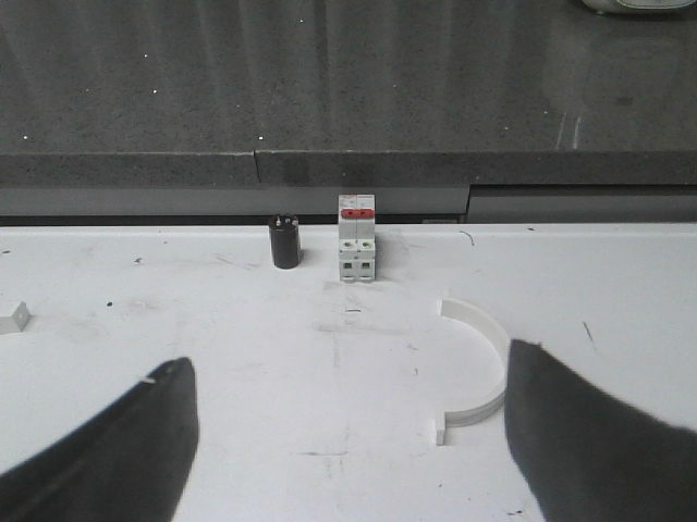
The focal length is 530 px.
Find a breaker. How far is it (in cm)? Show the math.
Pixel: (356, 207)
Endpoints: (356, 195), (356, 281)
Apparent span = 281 - 195 = 86 px
Physical span: about 8.5 cm
Distance = focal length * physical span / apparent span = 530 * 8.5 / 86 = 52.4 cm
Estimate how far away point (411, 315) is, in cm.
49.9
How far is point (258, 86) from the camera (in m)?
0.67
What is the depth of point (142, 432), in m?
0.09
